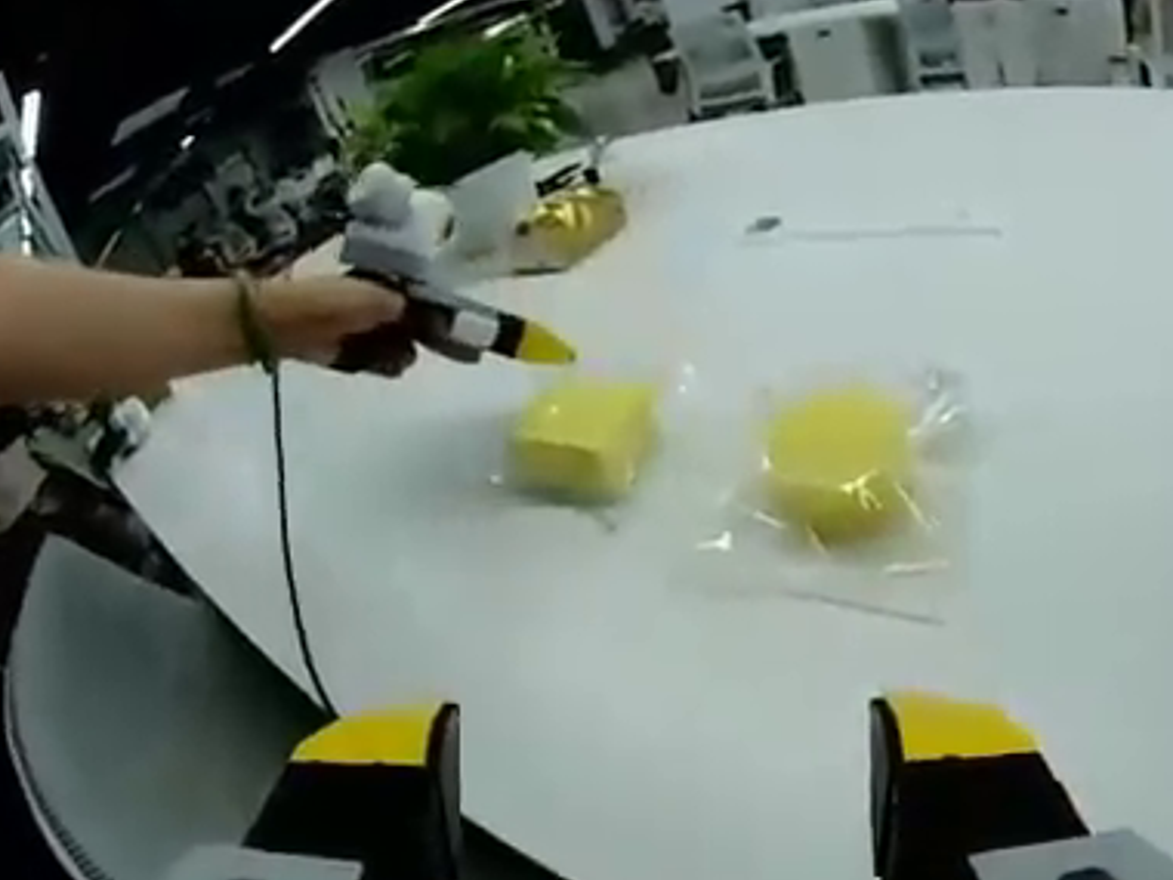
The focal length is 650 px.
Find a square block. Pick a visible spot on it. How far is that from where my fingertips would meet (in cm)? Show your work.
Where the fingertips would meet: pixel (716, 689), depth ≈ 12.8 cm
Square block: pixel (584, 436), depth ≈ 39.5 cm
Forward = object depth − fingertip depth = 39.5 − 12.8 = 26.7 cm
Right of the fingertips ≈ -5.8 cm
Down from the fingertips ≈ -4.7 cm
Distance = √(forward² + right² + down²) = √(26.7² + (-5.8)² + (-4.7)²) = 27.7 cm
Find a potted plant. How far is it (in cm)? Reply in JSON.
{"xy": [473, 94], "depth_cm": 79.9}
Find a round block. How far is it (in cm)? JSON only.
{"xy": [841, 458], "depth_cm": 31.3}
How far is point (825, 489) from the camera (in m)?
0.306
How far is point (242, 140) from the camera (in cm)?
439.7
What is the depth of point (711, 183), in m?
0.877
